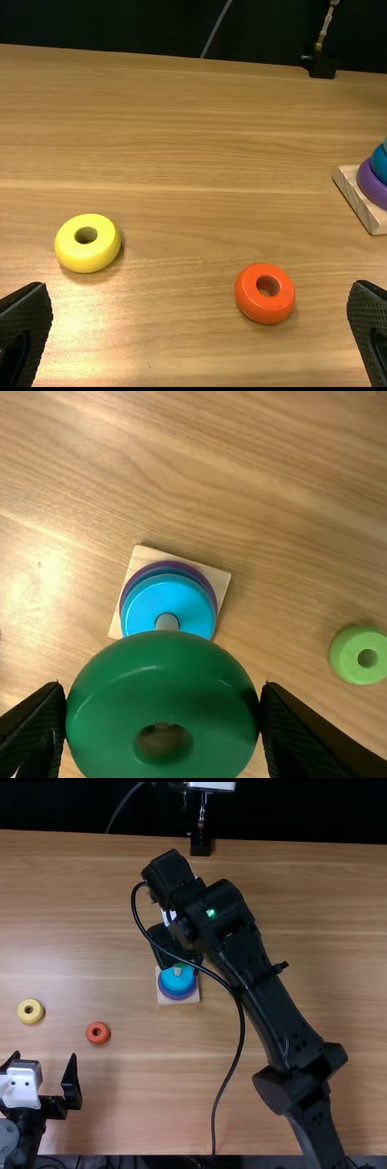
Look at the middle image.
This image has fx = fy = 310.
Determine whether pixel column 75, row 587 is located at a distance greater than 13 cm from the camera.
Yes
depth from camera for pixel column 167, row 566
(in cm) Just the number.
23.4
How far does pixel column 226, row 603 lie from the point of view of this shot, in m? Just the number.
0.287
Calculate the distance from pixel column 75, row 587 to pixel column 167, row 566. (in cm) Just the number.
9.6
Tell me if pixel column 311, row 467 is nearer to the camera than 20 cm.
No
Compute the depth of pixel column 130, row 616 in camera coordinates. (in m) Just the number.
0.202
